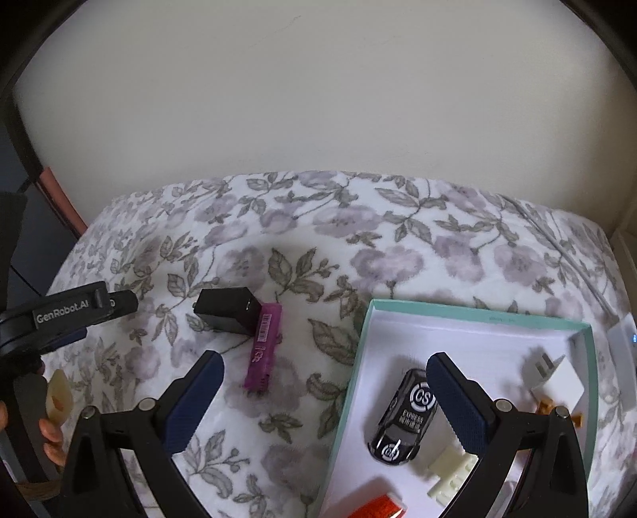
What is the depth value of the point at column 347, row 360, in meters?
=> I'd estimate 0.190 m.
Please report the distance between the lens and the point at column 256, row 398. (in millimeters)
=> Around 182 mm.
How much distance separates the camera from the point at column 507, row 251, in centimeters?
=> The camera is 21.8 cm from the point at column 507, row 251.
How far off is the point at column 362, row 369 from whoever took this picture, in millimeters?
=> It's about 180 mm away.
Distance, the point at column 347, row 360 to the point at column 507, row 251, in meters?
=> That's roughly 0.214 m.
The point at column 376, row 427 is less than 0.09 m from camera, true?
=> No.
